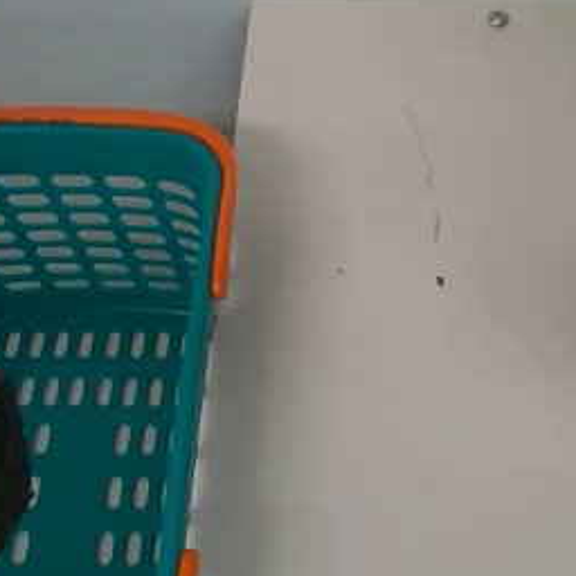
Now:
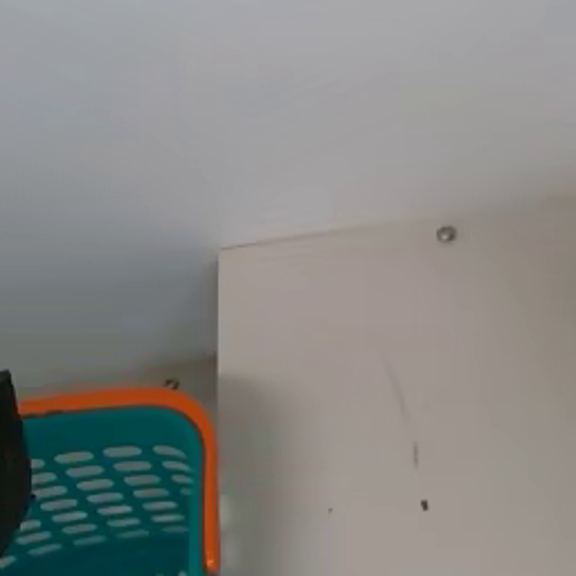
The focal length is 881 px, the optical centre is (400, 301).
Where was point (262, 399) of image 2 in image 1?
[281, 152]
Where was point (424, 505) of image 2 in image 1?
[439, 281]
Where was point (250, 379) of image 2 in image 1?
[272, 129]
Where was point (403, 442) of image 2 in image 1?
[426, 216]
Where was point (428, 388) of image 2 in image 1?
[459, 167]
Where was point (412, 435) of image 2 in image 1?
[436, 211]
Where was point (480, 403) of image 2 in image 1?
[511, 191]
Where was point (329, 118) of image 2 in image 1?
out of view
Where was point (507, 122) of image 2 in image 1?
out of view
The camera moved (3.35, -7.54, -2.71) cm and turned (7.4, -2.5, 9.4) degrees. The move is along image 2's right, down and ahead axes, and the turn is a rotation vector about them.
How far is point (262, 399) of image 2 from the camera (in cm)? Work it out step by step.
Same point in image 1: (281, 152)
Lens distortion: small
Without the rotation = (281, 152) rotated by (-7.4, 2.5, -9.4) degrees = (308, 285)
Shift in y = 285 − 399 = -114 px
Pixels from centre = 285 − 301 = -16 px
Depth = (focal length × move down − pixels from centre × move ahead) / shift = (881 × (-7.54) − (-16) × (-2.71)) / (-114) = (-6642.74 − 43.36) / (-114) = -6686.1 / (-114) = 58.7 cm
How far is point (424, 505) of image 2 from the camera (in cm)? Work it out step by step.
Same point in image 1: (439, 281)
Lens distortion: small
Without the rotation = (439, 281) rotated by (-7.4, 2.5, -9.4) degrees = (483, 385)
Shift in y = 385 − 505 = -120 px
Pixels from centre = 385 − 301 = 84 px
Depth = (focal length × move down − pixels from centre × move ahead) / shift = (881 × (-7.54) − 84 × (-2.71)) / (-120) = (-6642.74 − (-227.64)) / (-120) = -6415.1 / (-120) = 53.5 cm
